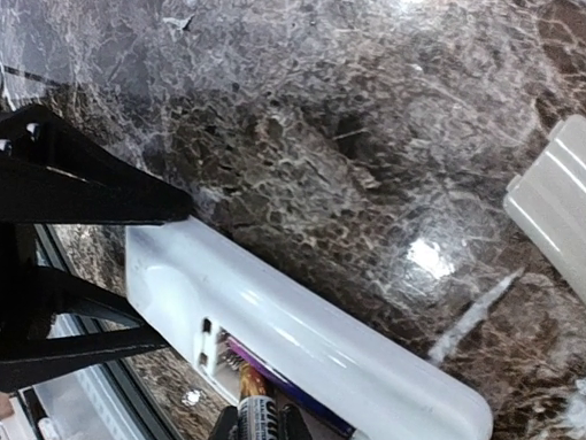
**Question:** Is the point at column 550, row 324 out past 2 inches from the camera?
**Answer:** Yes

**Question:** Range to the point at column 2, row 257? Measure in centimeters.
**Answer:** 13 centimeters

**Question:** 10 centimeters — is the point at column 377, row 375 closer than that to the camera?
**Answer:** Yes

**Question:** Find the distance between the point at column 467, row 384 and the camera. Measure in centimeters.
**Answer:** 8 centimeters

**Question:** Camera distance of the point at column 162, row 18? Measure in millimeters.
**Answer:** 124 millimeters

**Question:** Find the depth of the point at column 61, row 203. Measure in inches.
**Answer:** 4 inches

